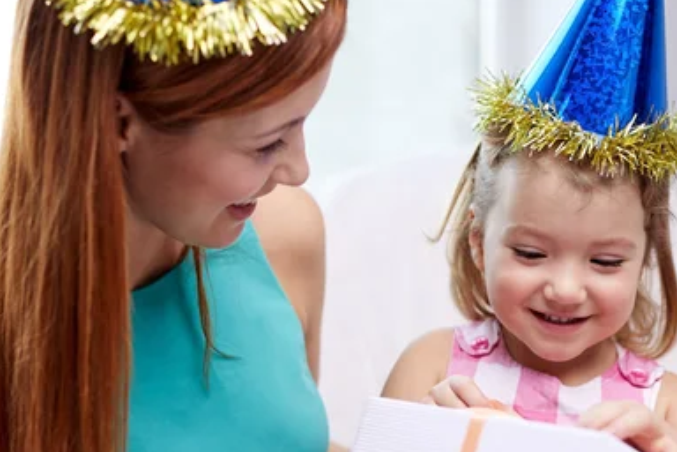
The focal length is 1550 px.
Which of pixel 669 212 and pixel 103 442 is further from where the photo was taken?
pixel 669 212

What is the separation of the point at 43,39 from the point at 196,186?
5.8 inches

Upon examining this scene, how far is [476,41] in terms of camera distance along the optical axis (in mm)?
2829

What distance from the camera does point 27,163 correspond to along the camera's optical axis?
1085 millimetres

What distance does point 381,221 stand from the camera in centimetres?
194

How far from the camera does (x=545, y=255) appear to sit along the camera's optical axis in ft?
4.32

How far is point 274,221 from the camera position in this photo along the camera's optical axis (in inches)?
59.6

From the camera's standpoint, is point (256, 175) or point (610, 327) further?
point (610, 327)

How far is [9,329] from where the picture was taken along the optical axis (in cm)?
112

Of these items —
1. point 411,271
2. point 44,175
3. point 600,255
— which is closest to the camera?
point 44,175

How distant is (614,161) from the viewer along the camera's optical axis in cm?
131

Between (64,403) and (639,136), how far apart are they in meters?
0.53

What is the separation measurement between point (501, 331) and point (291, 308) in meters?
0.20

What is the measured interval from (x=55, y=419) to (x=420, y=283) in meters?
0.82

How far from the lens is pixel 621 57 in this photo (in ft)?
4.31

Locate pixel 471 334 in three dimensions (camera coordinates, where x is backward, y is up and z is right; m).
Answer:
(-1.47, -0.10, 0.13)

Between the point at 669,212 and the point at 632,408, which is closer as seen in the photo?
the point at 632,408

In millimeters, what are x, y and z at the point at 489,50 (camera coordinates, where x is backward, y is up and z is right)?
(-2788, 317, 272)

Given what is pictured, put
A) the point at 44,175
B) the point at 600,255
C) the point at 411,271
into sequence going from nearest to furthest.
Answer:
1. the point at 44,175
2. the point at 600,255
3. the point at 411,271

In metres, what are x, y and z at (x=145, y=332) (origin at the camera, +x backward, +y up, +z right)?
(-1.29, -0.09, -0.16)

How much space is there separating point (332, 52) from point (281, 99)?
53 millimetres

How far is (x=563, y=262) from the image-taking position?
1305mm

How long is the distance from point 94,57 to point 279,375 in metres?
0.43
